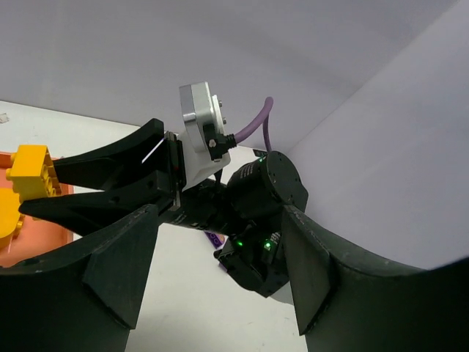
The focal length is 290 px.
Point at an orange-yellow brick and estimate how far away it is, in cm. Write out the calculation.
Position in the image: (31, 174)
Edges: (23, 144), (37, 198)
Size in the image = √((37 − 23)² + (198 − 144)²) = 56 px
Actual size ≈ 4.4 cm
Depth = focal length × actual size ÷ size in the image = 290 × 4.4 ÷ 56 = 22.8 cm
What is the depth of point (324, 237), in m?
0.10
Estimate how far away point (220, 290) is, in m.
0.65
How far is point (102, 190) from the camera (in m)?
0.29
